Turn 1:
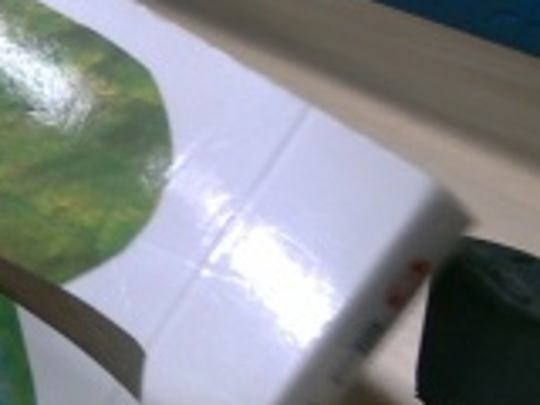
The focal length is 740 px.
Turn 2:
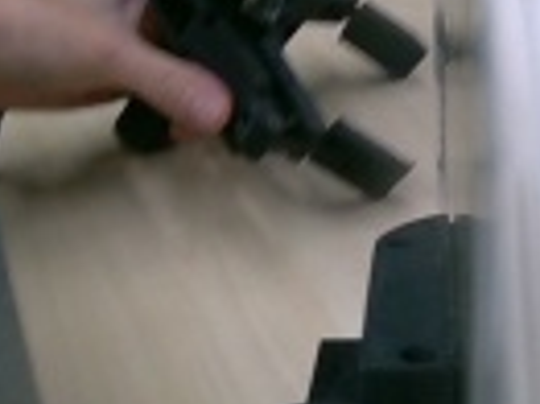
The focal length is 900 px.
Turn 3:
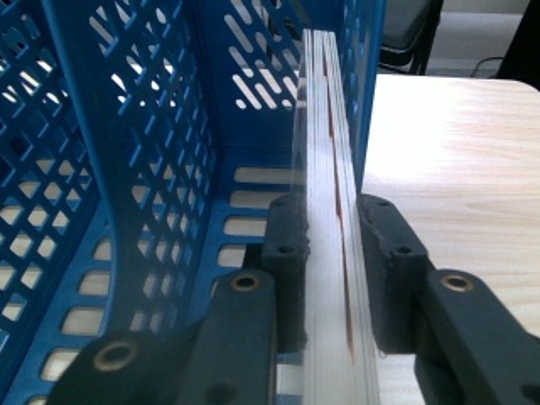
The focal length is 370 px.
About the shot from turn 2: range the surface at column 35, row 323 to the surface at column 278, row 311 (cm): 10.1
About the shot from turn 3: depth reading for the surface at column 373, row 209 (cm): 9.0
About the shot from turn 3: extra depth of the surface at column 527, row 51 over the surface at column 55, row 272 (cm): 81.8
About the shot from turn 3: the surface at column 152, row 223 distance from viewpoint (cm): 16.5
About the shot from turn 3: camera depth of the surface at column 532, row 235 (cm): 24.5
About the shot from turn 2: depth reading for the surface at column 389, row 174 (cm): 37.4
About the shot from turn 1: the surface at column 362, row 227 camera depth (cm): 9.9
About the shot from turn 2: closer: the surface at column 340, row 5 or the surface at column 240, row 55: surface at column 240, row 55
